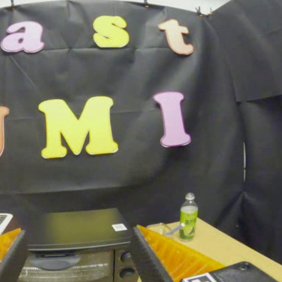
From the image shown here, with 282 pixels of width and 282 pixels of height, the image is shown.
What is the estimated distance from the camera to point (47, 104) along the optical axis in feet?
2.868

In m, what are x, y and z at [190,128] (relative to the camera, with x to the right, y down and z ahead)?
(0.254, -0.070, 1.043)

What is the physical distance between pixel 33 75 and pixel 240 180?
1222 mm

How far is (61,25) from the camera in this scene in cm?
93.8

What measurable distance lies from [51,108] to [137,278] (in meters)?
0.825

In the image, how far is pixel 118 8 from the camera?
1.074 meters

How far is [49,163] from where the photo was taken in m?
0.829

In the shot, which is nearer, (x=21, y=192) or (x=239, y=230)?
(x=21, y=192)

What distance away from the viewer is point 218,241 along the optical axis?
0.634 metres

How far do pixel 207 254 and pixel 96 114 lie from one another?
2.576ft

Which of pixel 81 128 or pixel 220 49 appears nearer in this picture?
pixel 81 128

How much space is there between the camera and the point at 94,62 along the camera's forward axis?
96.2cm

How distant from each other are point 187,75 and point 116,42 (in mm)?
416

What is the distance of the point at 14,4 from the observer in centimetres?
85.6

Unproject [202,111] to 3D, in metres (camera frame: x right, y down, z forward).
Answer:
(0.329, -0.180, 1.079)

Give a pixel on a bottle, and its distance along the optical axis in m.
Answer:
(189, 216), 0.635 m

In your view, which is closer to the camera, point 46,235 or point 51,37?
point 46,235

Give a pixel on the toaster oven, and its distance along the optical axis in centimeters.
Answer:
(76,251), 34.7 centimeters

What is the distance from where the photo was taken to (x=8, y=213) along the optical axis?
0.725 metres
